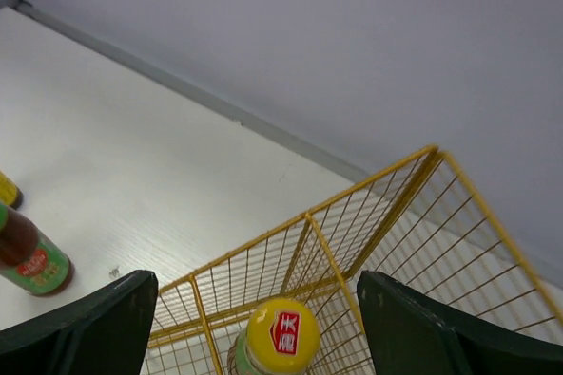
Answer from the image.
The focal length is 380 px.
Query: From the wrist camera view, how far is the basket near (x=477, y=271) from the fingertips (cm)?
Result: 37.5
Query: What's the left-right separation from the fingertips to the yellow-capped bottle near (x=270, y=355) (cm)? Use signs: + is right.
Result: 0.7
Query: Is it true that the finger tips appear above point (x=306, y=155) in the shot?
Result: no
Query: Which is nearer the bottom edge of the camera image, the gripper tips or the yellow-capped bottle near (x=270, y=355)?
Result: the yellow-capped bottle near (x=270, y=355)
